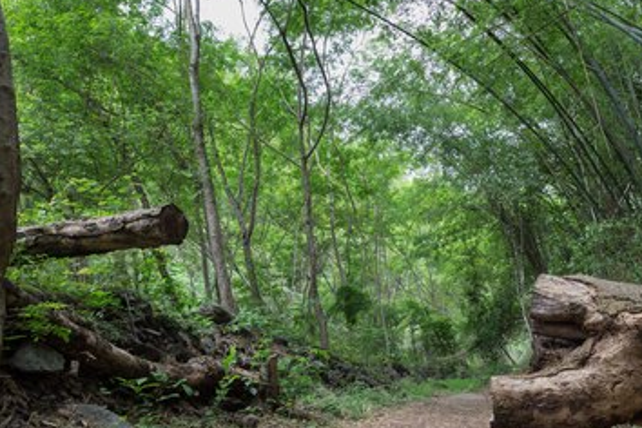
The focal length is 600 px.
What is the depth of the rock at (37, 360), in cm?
319.2
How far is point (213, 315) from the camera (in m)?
6.449
